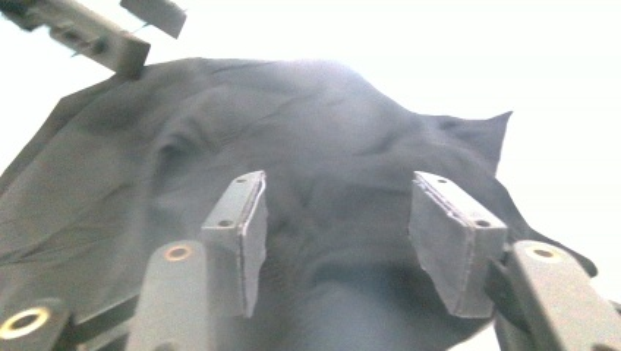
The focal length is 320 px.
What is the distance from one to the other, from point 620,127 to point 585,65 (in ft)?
0.24

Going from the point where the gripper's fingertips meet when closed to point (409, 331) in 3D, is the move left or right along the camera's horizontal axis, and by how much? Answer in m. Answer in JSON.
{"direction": "right", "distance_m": 0.028}

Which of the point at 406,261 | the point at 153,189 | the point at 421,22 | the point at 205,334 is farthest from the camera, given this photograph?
the point at 421,22

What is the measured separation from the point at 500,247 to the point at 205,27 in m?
0.34

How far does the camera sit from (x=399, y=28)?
301mm

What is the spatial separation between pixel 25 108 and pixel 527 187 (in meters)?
0.38

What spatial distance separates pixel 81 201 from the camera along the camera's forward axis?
0.20 metres

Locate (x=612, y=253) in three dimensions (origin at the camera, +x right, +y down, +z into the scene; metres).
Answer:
(0.141, 0.037, 0.147)

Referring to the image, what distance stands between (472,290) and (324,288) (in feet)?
0.25

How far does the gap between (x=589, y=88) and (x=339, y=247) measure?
0.719 feet

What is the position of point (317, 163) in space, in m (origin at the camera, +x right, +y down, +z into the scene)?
(0.004, -0.007, 0.196)

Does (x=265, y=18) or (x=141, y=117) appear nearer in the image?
(x=141, y=117)

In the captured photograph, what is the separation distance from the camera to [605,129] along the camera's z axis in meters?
0.20

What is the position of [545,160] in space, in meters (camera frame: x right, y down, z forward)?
(0.139, -0.009, 0.187)

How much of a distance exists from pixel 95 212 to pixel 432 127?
0.22 metres

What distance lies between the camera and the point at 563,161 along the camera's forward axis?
0.18m

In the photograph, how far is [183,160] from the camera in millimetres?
215

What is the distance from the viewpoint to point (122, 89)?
0.26m

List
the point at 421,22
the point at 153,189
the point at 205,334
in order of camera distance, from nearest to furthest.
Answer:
the point at 205,334, the point at 153,189, the point at 421,22

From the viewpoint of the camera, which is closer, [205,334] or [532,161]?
[205,334]

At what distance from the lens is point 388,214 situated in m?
0.17

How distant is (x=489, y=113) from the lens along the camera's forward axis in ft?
0.71

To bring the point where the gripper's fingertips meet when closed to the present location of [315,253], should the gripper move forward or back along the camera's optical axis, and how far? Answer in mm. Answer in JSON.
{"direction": "forward", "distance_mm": 45}

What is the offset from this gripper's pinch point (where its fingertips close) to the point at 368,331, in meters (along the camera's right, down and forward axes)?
(0.013, 0.053, 0.008)

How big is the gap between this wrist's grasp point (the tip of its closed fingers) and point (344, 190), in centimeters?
6.8

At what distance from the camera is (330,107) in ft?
0.76
